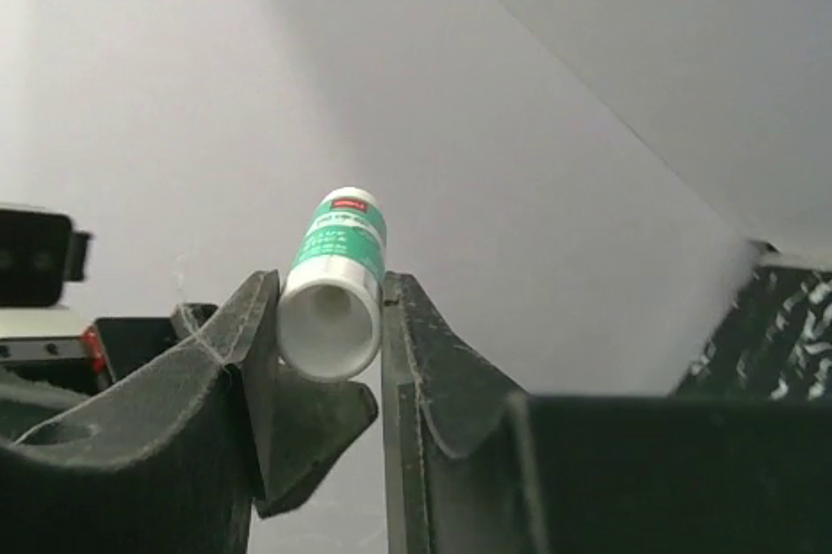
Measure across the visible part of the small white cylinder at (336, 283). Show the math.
True size ≈ 1.7 cm
Edge pixels: (285, 280), (381, 286)
Size in pixels = √((381 - 285)² + (286 - 280)²) = 96 px
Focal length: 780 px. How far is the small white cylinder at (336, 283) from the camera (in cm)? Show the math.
Depth = focal length × true size / size in pixels = 780 × 1.7 / 96 = 13.8 cm
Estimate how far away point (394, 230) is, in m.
0.75
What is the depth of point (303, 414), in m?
0.28
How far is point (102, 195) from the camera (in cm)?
68.6
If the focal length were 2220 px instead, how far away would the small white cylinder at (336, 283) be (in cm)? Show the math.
Depth = focal length × true size / size in pixels = 2220 × 1.7 / 96 = 39.3 cm
